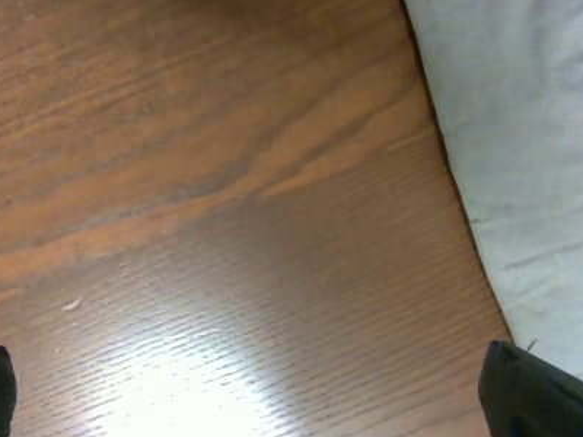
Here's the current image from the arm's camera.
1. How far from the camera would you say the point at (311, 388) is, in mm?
The depth is 279 millimetres.
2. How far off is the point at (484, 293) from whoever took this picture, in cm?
The point at (484, 293) sits about 28.9 centimetres away.
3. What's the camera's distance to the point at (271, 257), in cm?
The point at (271, 257) sits about 26.6 centimetres away.
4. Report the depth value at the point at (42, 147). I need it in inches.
Around 9.4 inches.
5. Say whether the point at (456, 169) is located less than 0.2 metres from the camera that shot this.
No
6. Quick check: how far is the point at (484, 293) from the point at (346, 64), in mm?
approx 155 millimetres
